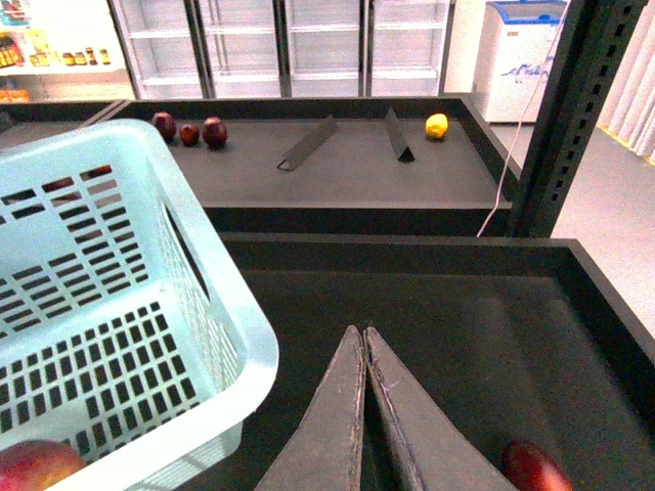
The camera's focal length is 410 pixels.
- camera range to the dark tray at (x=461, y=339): 0.63 m
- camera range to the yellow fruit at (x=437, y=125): 1.25 m
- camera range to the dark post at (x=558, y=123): 0.64 m
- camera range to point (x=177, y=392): 0.39 m
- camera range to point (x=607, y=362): 0.59 m
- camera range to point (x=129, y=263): 0.44 m
